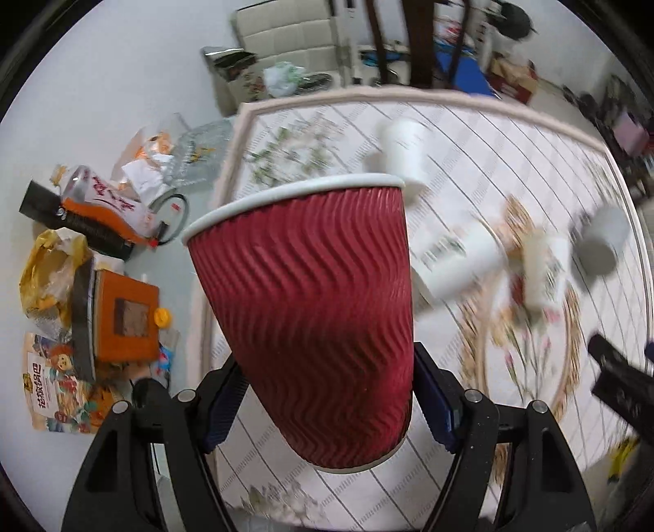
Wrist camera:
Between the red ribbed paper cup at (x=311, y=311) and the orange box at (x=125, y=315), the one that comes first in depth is the red ribbed paper cup.
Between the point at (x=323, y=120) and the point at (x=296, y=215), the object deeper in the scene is the point at (x=323, y=120).
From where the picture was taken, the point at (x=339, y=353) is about 6.7 cm away.
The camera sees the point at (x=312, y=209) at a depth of 5.7 cm.
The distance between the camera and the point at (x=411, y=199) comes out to 30.5 cm.
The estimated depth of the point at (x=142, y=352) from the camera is 28.5 cm.
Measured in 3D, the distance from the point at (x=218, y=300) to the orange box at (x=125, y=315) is 32.9 cm.
